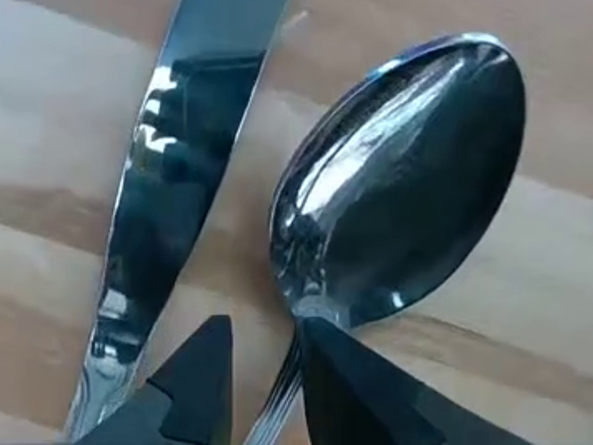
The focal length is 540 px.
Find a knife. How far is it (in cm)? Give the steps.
Location: (179, 165)
Edge pixels: (123, 170), (212, 203)
Apparent size = √((212 − 123)² + (203 − 170)²) = 95 px
Actual size ≈ 1.8 cm
Distance from the camera = focal length × actual size ÷ apparent size = 540 × 1.8 ÷ 95 = 10.2 cm
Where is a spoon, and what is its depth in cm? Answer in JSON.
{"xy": [403, 165], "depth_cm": 9.6}
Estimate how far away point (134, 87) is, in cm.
9.9
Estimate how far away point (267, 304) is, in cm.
10.7
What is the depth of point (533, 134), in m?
0.100
